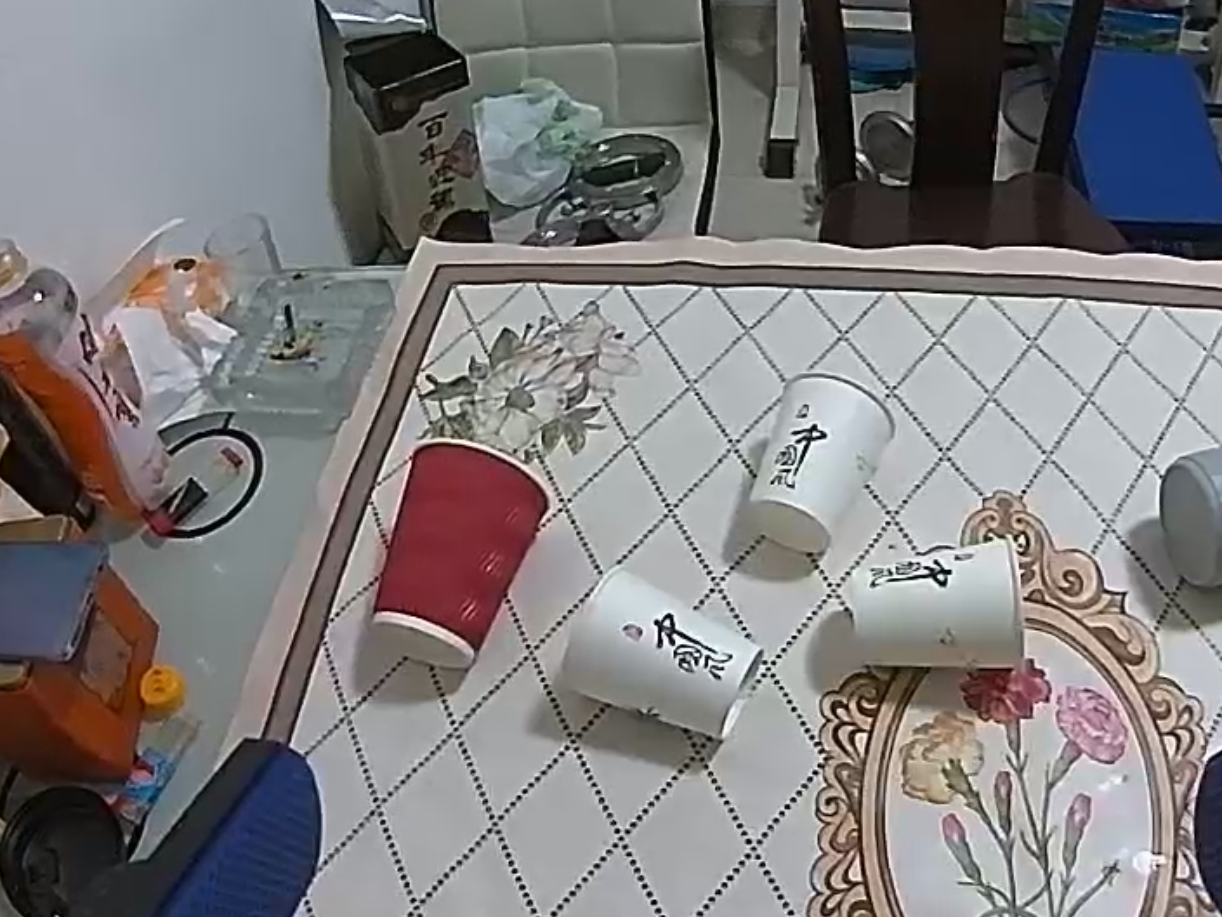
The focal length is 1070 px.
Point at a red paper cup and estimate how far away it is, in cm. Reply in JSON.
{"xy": [467, 514], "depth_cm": 57.0}
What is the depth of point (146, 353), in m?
0.688
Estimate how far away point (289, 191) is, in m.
1.080
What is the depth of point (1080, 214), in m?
1.373
